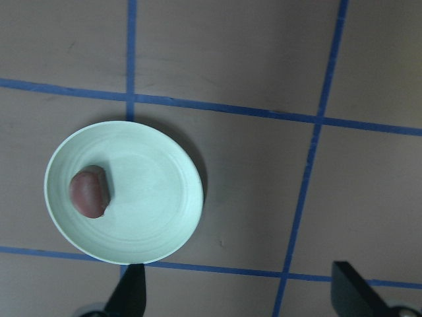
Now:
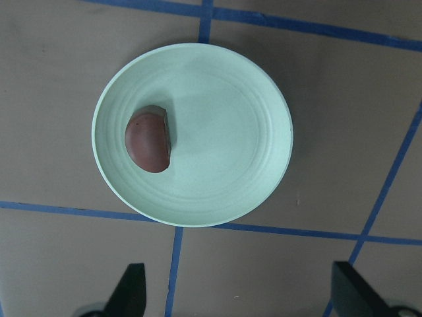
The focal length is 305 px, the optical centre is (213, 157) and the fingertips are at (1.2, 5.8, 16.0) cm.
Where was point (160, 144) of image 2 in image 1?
[95, 195]
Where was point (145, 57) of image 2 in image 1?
[82, 131]
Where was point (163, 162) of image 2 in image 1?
[99, 210]
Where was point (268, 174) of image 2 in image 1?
[190, 218]
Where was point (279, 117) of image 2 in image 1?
[191, 173]
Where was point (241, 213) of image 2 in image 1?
[170, 252]
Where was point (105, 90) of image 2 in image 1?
[53, 155]
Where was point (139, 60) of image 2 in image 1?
[77, 133]
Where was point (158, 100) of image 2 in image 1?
[98, 161]
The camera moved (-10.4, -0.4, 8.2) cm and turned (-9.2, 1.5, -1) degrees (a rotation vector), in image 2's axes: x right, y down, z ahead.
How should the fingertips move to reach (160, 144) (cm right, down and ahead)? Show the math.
In image 1: (95, 195)
Lens distortion: small
With the camera's turn undone = (95, 195) rotated by (9.2, -1.5, 1) degrees = (86, 144)
Shift in x = 86 - 160 = -74 px
Pixels from centre = 86 - 213 = -127 px
Depth = (focal length * move right - pixels from centre * move ahead) / shift = (305 * (-10.4) - (-127) * 8.2) / (-74) = (-3172 - (-1041.4)) / (-74) = -2130.6 / (-74) = 28.8 cm
Right of the camera = (x - centre x) * depth / focal length = (160 - 213) * 28.8 / 305 = -5.0 cm
Down from the camera = (y - centre y) * depth / focal length = (144 - 157) * 28.8 / 305 = -1.2 cm
Offset = (right, down, depth) - fingertips = (-5.0, -1.2, 28.8) - (1.2, 5.8, 16.0) = (-6.2, -7.0, 12.8) cm
Is that point where the fingertips would close? no
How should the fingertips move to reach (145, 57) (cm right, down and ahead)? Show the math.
In image 1: (82, 131)
Lens distortion: small
With the camera's turn undone = (82, 131) rotated by (9.2, -1.5, 1) degrees = (70, 77)
Shift in x = 70 - 145 = -75 px
Pixels from centre = 70 - 213 = -143 px
Depth = (focal length * move right - pixels from centre * move ahead) / shift = (305 * (-10.4) - (-143) * 8.2) / (-75) = (-3172 - (-1172.6)) / (-75) = -1999.4 / (-75) = 26.7 cm
Right of the camera = (x - centre x) * depth / focal length = (145 - 213) * 26.7 / 305 = -6.0 cm
Down from the camera = (y - centre y) * depth / focal length = (57 - 157) * 26.7 / 305 = -8.8 cm
Offset = (right, down, depth) - fingertips = (-6.0, -8.8, 26.7) - (1.2, 5.8, 16.0) = (-7.2, -14.6, 10.7) cm
Is that point where the fingertips would close? no
